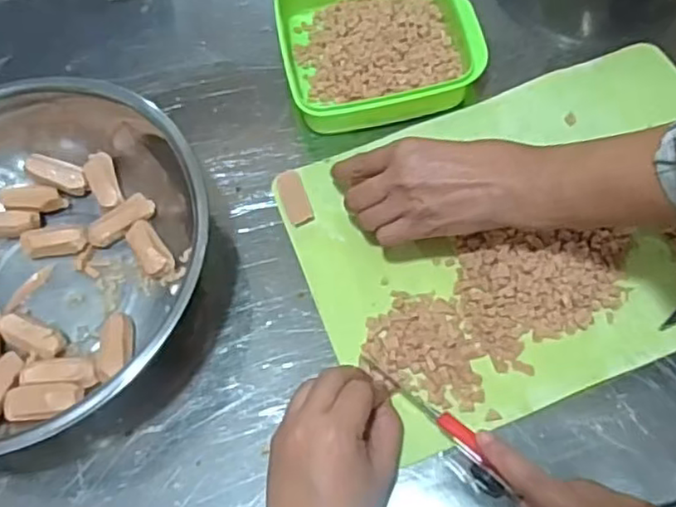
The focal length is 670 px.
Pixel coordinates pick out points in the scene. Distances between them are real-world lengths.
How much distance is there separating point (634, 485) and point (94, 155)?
0.445 metres

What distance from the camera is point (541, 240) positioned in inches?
18.29

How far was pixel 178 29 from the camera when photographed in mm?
604

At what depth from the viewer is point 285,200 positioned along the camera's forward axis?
51.0cm

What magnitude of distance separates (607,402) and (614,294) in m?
0.075

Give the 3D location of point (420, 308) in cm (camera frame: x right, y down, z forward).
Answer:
(5.8, 3.8, 47.1)

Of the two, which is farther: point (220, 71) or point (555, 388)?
point (220, 71)

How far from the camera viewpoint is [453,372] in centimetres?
44.7

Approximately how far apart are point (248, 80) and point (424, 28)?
159 millimetres

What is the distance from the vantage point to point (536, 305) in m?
0.458

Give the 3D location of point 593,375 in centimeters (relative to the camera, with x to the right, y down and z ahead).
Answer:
(16.8, 7.9, 44.1)

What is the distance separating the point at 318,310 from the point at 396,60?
0.707ft

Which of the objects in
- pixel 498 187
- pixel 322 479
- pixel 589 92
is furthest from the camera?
pixel 589 92

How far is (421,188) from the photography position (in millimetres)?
423

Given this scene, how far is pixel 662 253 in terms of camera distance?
0.476 m

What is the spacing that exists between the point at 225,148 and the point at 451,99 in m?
0.188

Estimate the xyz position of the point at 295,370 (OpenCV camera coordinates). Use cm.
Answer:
(-2.9, 8.0, 46.8)

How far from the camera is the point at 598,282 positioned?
18.25 inches

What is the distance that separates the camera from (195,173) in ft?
1.458

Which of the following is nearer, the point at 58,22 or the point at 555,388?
the point at 555,388

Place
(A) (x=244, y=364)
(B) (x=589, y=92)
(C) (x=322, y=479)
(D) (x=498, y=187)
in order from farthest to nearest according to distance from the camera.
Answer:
(B) (x=589, y=92), (A) (x=244, y=364), (D) (x=498, y=187), (C) (x=322, y=479)

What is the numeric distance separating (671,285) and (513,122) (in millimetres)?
171

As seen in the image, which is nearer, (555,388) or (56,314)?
(555,388)
